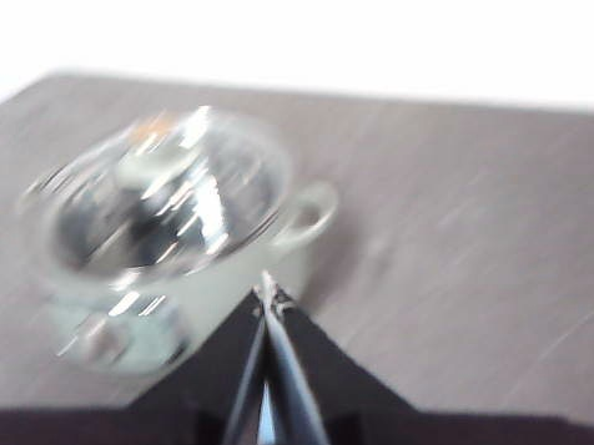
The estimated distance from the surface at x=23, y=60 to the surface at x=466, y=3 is 85.9 centimetres.
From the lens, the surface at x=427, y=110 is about 80.8 centimetres away.
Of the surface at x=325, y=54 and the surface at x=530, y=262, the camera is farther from the surface at x=325, y=54.
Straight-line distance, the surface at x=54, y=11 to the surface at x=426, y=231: 81.0 centimetres.
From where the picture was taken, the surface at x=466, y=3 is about 74.4 centimetres away.
